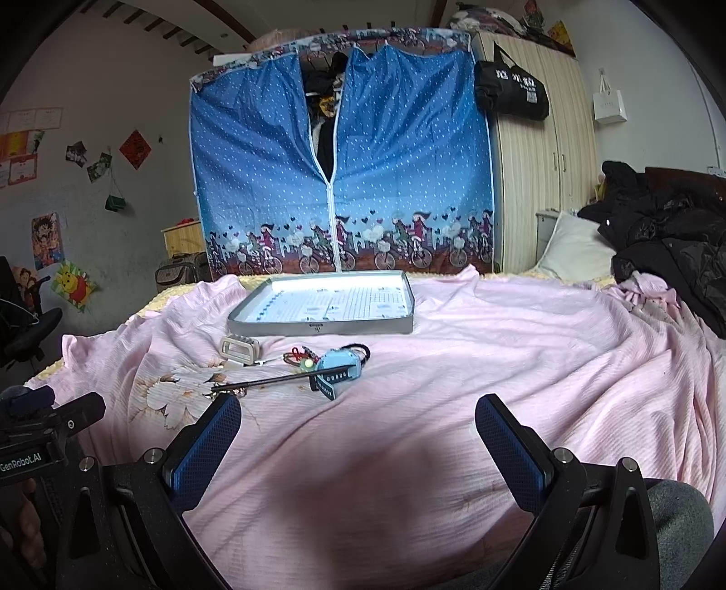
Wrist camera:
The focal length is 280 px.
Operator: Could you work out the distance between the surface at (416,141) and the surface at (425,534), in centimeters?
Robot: 131.3 centimeters.
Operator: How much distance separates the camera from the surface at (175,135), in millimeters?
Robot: 2007 millimeters.
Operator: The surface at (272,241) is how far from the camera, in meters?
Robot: 1.294 meters.
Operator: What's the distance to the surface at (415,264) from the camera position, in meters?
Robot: 1.271 meters.
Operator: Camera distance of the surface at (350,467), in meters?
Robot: 0.215 meters.
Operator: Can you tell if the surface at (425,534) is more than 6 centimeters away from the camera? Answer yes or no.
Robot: Yes.
